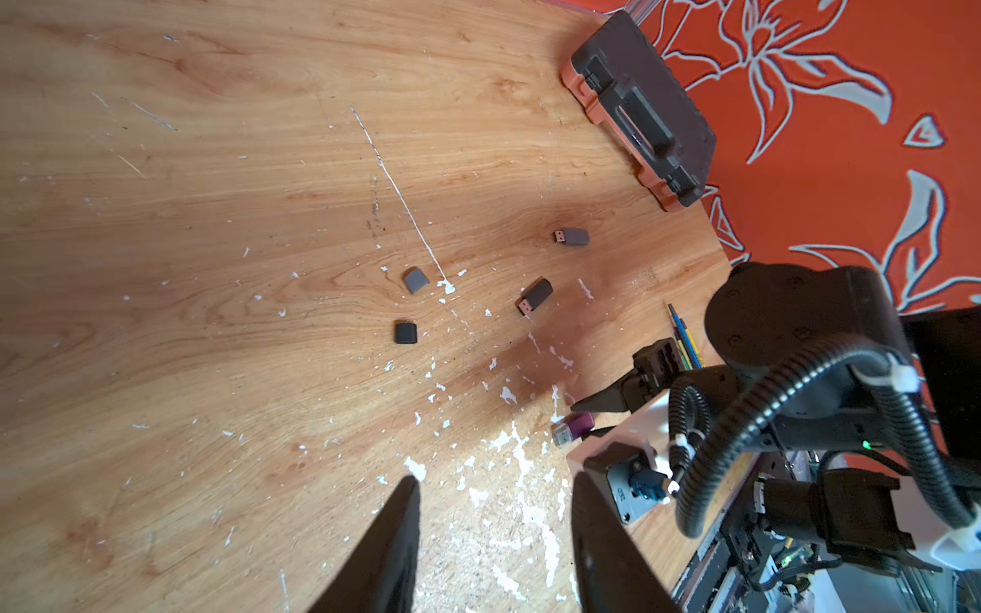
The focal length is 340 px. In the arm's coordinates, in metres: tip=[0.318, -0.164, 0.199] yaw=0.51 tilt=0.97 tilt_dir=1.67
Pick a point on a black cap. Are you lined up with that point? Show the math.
Black cap: pixel (406, 332)
Spot straight below the gripper: (366, 465)
Gap right in the image: about 0.017 m
Gap up in the image: about 0.091 m
Image right, in the arm's axes = (cos(yaw), sin(yaw)) = (cos(0.51), sin(0.51)) = (0.873, 0.488)
Image up, in the arm's axes = (-sin(yaw), cos(yaw)) = (-0.488, 0.873)
Move = gap right * image right + gap up * image up = 0.017 * (0.873, 0.488) + 0.091 * (-0.488, 0.873) = (-0.030, 0.088) m
Goal = tip + move = (0.318, -0.164) + (-0.030, 0.088) = (0.288, -0.076) m
Length of the move = sqrt((-0.030)^2 + 0.088^2) = 0.093 m
Lined up (within 0.02 m)? 0.093 >= 0.02, so no
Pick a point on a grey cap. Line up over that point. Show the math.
Grey cap: pixel (415, 280)
Spot straight below the gripper: (366, 465)
Gap right in the image: about 0.021 m
Gap up in the image: about 0.135 m
Image right, in the arm's axes = (cos(yaw), sin(yaw)) = (cos(0.51), sin(0.51)) = (0.873, 0.488)
Image up, in the arm's axes = (-sin(yaw), cos(yaw)) = (-0.488, 0.873)
Move = gap right * image right + gap up * image up = 0.021 * (0.873, 0.488) + 0.135 * (-0.488, 0.873) = (-0.048, 0.128) m
Goal = tip + move = (0.318, -0.164) + (-0.048, 0.128) = (0.270, -0.036) m
Length of the move = sqrt((-0.048)^2 + 0.128^2) = 0.137 m
Lined up to begin with (within 0.02 m)? 0.137 >= 0.02, so no
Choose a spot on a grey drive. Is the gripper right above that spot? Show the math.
Grey drive: pixel (573, 237)
Spot straight below the gripper: (366, 465)
Gap right in the image: about 0.202 m
Gap up in the image: about 0.227 m
Image right, in the arm's axes = (cos(yaw), sin(yaw)) = (cos(0.51), sin(0.51)) = (0.873, 0.488)
Image up, in the arm's axes = (-sin(yaw), cos(yaw)) = (-0.488, 0.873)
Move = gap right * image right + gap up * image up = 0.202 * (0.873, 0.488) + 0.227 * (-0.488, 0.873) = (0.066, 0.297) m
Goal = tip + move = (0.318, -0.164) + (0.066, 0.297) = (0.384, 0.133) m
Length of the move = sqrt(0.066^2 + 0.297^2) = 0.304 m
Lined up (within 0.02 m)? 0.304 >= 0.02, so no
